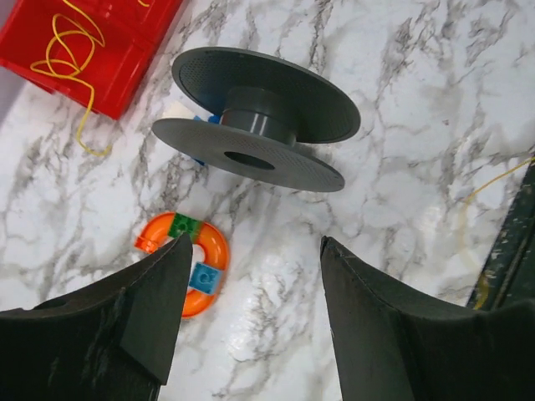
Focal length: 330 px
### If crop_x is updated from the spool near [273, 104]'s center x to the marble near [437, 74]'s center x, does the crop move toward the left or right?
right

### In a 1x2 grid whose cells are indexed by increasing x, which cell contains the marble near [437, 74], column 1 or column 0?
column 1

